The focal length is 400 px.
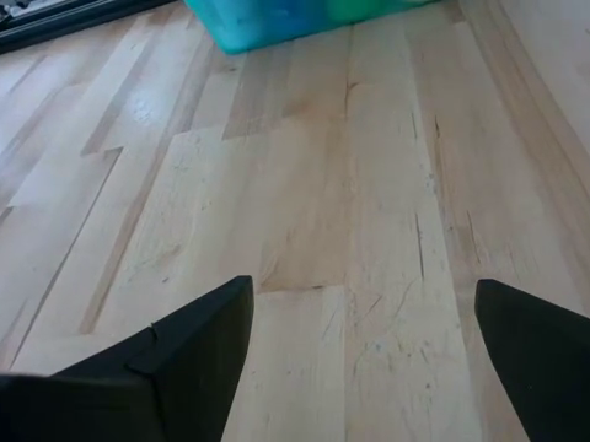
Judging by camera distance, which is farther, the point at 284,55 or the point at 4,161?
the point at 4,161

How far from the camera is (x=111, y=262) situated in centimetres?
23.8

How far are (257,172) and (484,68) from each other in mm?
155

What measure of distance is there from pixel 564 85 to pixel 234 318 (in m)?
0.22

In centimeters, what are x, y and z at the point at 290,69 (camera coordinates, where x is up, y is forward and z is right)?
(11.8, 31.1, -0.3)

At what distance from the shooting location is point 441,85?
240mm

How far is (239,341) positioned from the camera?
0.315ft

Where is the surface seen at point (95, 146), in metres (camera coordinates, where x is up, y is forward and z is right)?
(0.060, 0.333, -0.159)

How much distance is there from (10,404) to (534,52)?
286mm

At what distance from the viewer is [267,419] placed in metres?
0.15

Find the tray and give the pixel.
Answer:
[277,19]

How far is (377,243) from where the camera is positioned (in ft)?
0.60

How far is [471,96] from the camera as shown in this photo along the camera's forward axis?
0.23 meters

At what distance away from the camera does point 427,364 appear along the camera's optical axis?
5.63 inches

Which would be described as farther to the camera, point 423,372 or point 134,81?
point 134,81

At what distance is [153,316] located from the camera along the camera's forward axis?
0.663ft

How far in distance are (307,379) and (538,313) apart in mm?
100

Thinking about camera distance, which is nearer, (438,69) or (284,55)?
(438,69)
